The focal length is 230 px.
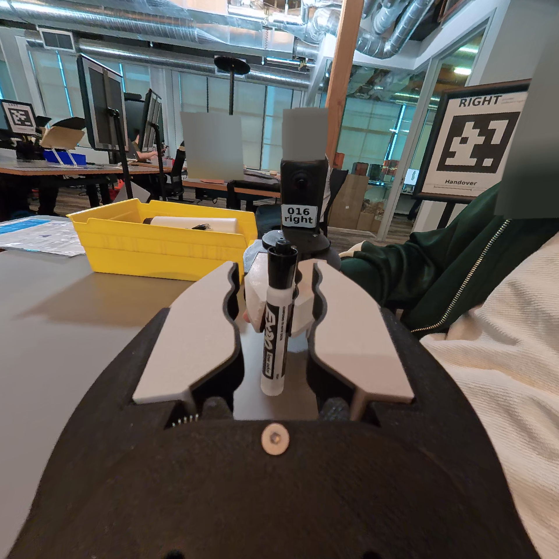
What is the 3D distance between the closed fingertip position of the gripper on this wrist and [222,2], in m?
5.138

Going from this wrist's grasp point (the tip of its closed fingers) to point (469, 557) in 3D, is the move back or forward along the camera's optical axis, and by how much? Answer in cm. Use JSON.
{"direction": "back", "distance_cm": 10.8}

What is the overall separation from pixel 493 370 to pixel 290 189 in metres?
0.251

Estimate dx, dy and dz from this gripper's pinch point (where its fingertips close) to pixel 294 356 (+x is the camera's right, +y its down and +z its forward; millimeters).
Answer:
(20, 106, 148)

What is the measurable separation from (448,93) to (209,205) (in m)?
4.610

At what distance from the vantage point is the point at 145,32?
3.880 metres

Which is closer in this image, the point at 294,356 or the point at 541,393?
the point at 541,393

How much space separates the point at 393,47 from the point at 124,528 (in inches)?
175.07

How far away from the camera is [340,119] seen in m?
2.489

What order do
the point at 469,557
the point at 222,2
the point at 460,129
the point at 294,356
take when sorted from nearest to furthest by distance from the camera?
the point at 469,557 < the point at 294,356 < the point at 460,129 < the point at 222,2

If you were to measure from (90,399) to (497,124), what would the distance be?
0.993m

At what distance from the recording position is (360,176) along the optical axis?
13.333 feet

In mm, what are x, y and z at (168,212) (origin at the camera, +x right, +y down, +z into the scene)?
(-267, -160, 563)

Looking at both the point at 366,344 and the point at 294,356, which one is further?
the point at 294,356

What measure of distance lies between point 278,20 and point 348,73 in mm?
2053

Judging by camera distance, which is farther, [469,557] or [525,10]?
[525,10]

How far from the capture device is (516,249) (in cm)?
25.5

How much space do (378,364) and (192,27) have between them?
5.666 m

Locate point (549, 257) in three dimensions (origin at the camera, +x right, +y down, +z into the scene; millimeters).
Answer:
(250, -20, 217)

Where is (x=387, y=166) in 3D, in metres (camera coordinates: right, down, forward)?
(2.303, -2.396, 4.993)

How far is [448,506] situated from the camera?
1.62 inches

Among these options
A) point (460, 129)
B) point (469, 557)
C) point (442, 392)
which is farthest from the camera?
point (460, 129)

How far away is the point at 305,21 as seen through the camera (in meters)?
3.308

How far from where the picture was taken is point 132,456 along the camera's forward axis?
4.7 cm

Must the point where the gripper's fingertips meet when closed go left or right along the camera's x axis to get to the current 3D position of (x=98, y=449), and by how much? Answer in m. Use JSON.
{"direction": "left", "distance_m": 0.039}

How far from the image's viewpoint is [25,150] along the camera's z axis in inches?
83.82

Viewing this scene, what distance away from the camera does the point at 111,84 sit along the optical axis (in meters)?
1.028
